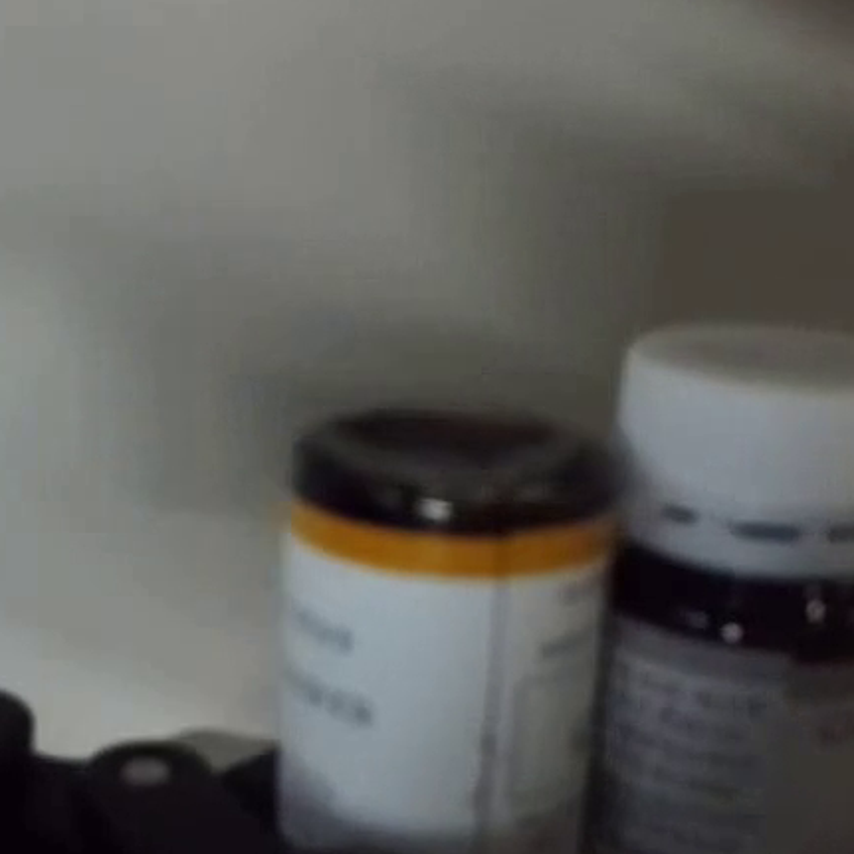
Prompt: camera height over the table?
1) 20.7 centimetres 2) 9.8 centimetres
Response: 1) 20.7 centimetres

